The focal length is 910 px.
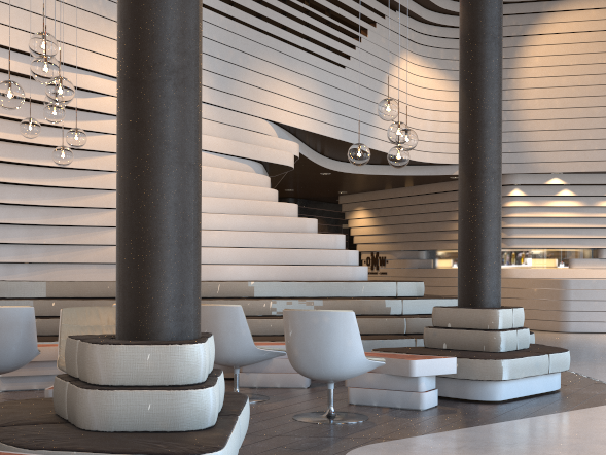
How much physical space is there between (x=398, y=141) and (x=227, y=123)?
13.9 ft

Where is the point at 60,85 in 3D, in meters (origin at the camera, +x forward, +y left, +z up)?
(5.31, 1.40, 0.81)

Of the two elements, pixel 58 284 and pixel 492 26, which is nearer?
pixel 492 26

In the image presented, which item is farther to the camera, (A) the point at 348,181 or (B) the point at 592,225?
(A) the point at 348,181

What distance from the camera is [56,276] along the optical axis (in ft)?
29.1

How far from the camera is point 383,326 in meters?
9.10

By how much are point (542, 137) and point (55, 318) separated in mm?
9559

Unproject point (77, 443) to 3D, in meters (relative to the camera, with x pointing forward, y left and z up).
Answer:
(3.43, 0.86, -0.82)

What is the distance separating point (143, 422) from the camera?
11.9 feet

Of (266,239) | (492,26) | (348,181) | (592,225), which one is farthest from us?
(348,181)

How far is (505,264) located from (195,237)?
1343 cm

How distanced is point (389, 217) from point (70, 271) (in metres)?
10.8

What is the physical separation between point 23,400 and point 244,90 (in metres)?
6.81

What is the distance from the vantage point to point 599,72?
15168mm

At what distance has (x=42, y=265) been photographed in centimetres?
886

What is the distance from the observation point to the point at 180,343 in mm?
3746

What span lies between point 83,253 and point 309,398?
9.88 feet

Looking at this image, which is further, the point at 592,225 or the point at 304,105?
the point at 592,225

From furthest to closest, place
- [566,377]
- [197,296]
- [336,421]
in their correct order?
[566,377] → [336,421] → [197,296]

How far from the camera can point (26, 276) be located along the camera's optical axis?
347 inches

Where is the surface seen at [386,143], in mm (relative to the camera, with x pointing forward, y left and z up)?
(14333, -1312, 1312)

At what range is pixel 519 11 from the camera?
15.5 metres

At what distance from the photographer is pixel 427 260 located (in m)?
18.4
